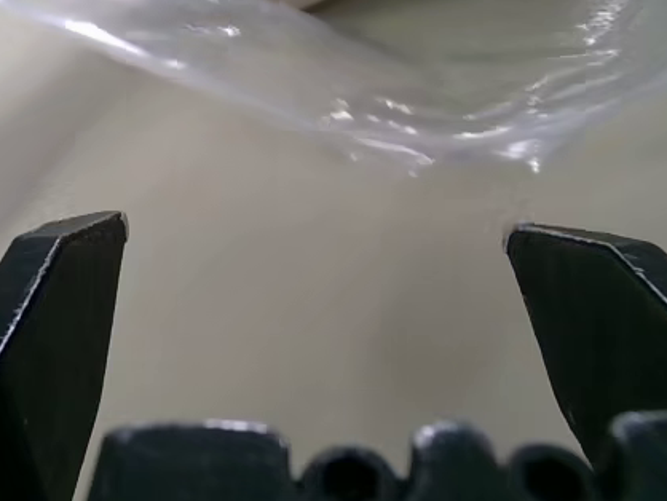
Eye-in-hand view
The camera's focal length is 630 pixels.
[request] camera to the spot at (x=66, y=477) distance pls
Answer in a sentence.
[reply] The spot at (x=66, y=477) lies at roughly 6.9 centimeters from the camera.
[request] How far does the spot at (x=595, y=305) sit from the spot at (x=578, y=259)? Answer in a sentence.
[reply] The actual distance between the spot at (x=578, y=259) and the spot at (x=595, y=305) is close to 0.7 centimeters.
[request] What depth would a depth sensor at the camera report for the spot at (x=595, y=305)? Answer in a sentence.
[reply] Looking through the camera, the spot at (x=595, y=305) is about 8.3 centimeters away.
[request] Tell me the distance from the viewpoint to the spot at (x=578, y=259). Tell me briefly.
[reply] The scene depth at the spot at (x=578, y=259) is 8.6 centimeters.
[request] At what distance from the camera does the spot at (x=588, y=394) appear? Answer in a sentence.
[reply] The spot at (x=588, y=394) appears at a camera distance of 8.6 centimeters.
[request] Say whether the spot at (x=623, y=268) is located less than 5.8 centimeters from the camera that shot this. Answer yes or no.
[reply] no
